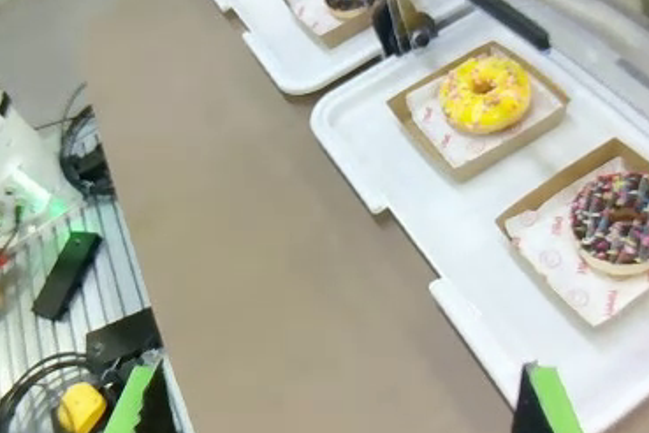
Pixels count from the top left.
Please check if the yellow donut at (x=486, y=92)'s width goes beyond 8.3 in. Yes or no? no
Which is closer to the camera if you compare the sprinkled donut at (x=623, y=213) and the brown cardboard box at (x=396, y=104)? the sprinkled donut
